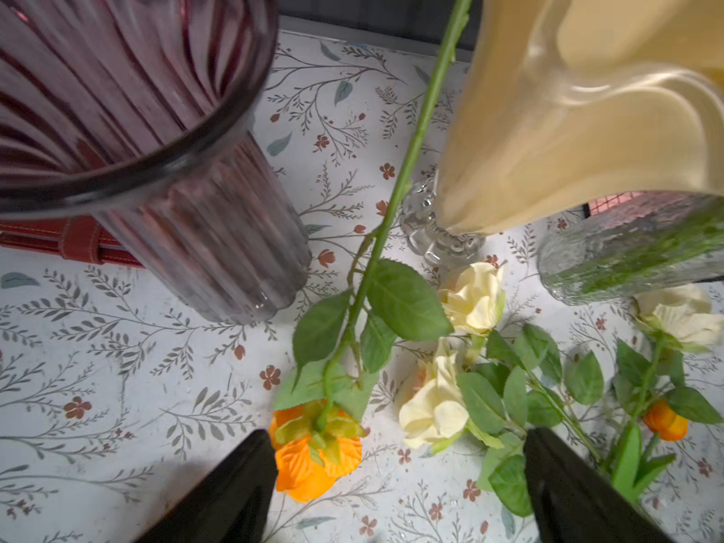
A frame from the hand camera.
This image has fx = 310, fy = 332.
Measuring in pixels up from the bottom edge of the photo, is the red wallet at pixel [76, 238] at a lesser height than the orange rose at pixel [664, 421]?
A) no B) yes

A) no

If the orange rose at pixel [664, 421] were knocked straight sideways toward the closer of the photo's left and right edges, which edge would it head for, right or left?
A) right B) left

A) right

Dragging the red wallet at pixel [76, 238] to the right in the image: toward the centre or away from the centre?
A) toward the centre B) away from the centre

A) toward the centre

